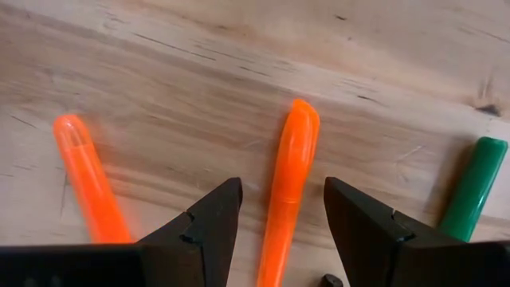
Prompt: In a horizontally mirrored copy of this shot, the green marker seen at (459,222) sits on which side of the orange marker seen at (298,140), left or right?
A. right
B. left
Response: B

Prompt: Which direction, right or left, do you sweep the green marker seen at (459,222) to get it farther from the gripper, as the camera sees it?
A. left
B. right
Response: B

